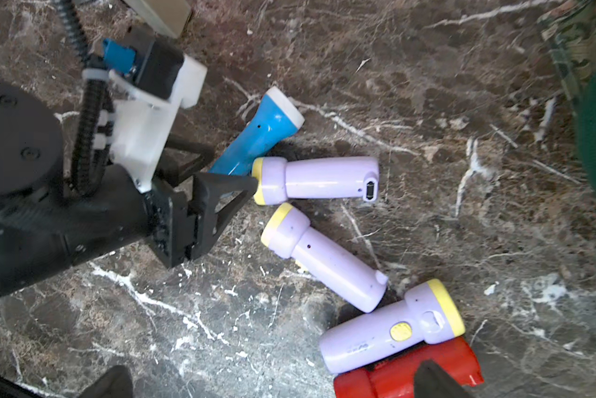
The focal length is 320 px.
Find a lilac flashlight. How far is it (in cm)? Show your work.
Position in the image: (291, 237)
Endpoints: (270, 219), (380, 299)
Span in the image = √((380 − 270)² + (299 − 219)²) = 136 px
Real span ≈ 11.8 cm
Depth = focal length × real span / span in the image = 320 × 11.8 / 136 = 27.8 cm
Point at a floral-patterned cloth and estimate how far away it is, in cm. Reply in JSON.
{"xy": [582, 27], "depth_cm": 27.1}
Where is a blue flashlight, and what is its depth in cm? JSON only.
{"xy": [278, 119], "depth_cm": 30.5}
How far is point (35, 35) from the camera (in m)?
0.451
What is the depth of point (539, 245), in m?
0.279
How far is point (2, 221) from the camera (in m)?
0.125
